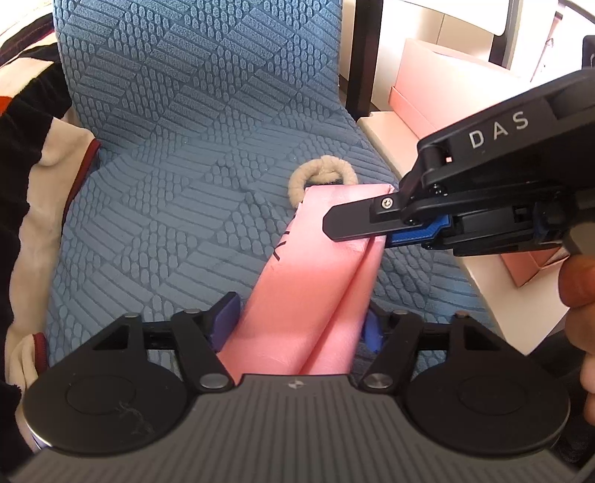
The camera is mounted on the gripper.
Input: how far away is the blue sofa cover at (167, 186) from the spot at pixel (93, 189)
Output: I'd say 0.096 m.
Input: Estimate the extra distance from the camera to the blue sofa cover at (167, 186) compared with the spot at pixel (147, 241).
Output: It's 0.040 m farther away.
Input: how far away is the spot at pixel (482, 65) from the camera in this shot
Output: 0.329 m from the camera.
